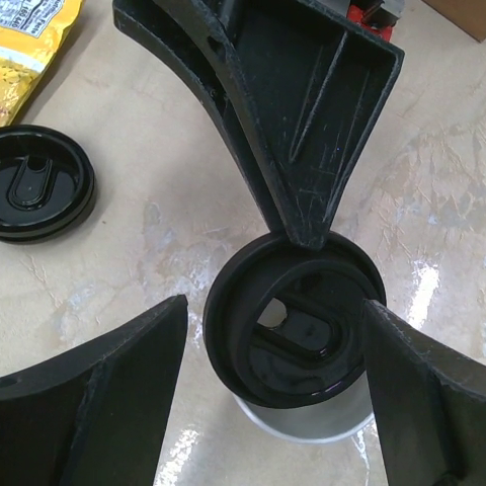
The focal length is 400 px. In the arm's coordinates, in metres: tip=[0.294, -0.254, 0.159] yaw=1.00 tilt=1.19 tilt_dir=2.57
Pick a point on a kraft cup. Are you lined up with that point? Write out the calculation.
Kraft cup: pixel (332, 420)
Going straight down, the gripper lands at: (276, 323)
Error right in the image ≈ 0.028 m
Error up in the image ≈ -0.043 m
Image right, in the arm's axes = (cos(yaw), sin(yaw)) = (cos(1.00), sin(1.00)) = (0.540, 0.841)
Image up, in the arm's axes = (-sin(yaw), cos(yaw)) = (-0.841, 0.540)
Move = error right × image right + error up × image up = 0.028 × (0.540, 0.841) + (-0.043) × (-0.841, 0.540) = (0.051, 0.000) m
Target = tip + move = (0.294, -0.254) + (0.051, 0.000) = (0.345, -0.254) m
Length of the move = √(0.051² + 0.000²) = 0.051 m
Lined up (within 0.02 m)? 0.051 ≥ 0.02, so no
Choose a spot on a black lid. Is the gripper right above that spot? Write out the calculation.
Black lid: pixel (28, 174)
Going straight down, the gripper lands at: (276, 323)
Error right in the image ≈ -0.193 m
Error up in the image ≈ 0.125 m
Image right, in the arm's axes = (cos(yaw), sin(yaw)) = (cos(1.00), sin(1.00)) = (0.540, 0.841)
Image up, in the arm's axes = (-sin(yaw), cos(yaw)) = (-0.841, 0.540)
Move = error right × image right + error up × image up = -0.193 × (0.540, 0.841) + 0.125 × (-0.841, 0.540) = (-0.209, -0.095) m
Target = tip + move = (0.294, -0.254) + (-0.209, -0.095) = (0.085, -0.349) m
Length of the move = √((-0.209)² + (-0.095)²) = 0.230 m
Lined up (within 0.02 m)? 0.230 ≥ 0.02, so no
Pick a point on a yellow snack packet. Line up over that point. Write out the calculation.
Yellow snack packet: pixel (15, 37)
Going straight down, the gripper lands at: (276, 323)
Error right in the image ≈ -0.225 m
Error up in the image ≈ 0.249 m
Image right, in the arm's axes = (cos(yaw), sin(yaw)) = (cos(1.00), sin(1.00)) = (0.540, 0.841)
Image up, in the arm's axes = (-sin(yaw), cos(yaw)) = (-0.841, 0.540)
Move = error right × image right + error up × image up = -0.225 × (0.540, 0.841) + 0.249 × (-0.841, 0.540) = (-0.331, -0.055) m
Target = tip + move = (0.294, -0.254) + (-0.331, -0.055) = (-0.037, -0.309) m
Length of the move = √((-0.331)² + (-0.055)²) = 0.336 m
Already lined up (within 0.02 m)? 0.336 ≥ 0.02, so no
